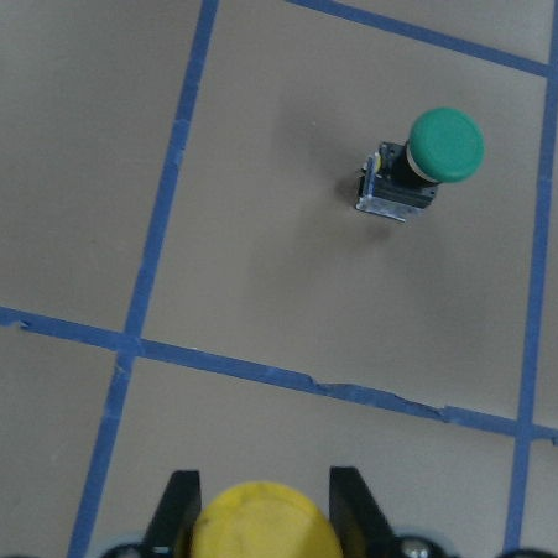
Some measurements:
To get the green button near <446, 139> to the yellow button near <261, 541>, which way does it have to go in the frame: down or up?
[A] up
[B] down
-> [B] down
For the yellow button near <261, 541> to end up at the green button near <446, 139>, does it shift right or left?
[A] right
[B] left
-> [A] right
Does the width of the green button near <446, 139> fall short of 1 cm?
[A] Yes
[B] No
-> [B] No
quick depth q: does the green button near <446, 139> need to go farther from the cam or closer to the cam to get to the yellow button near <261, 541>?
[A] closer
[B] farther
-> [A] closer
